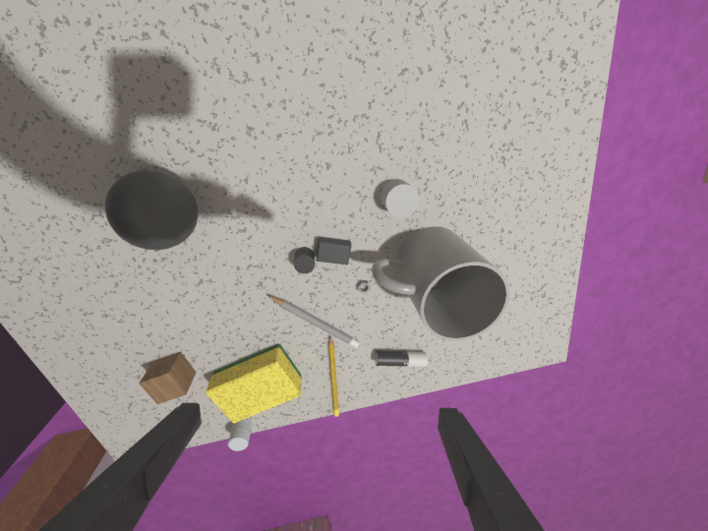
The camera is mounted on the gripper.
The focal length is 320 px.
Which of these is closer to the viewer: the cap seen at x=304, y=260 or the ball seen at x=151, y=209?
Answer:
Looks like the ball.
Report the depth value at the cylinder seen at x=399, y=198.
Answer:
Estimated at 0.300 meters.
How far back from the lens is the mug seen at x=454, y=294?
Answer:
0.352 meters.
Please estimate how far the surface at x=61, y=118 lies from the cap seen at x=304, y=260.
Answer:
Looks like 0.231 meters.
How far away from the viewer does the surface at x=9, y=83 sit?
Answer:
0.251 meters.
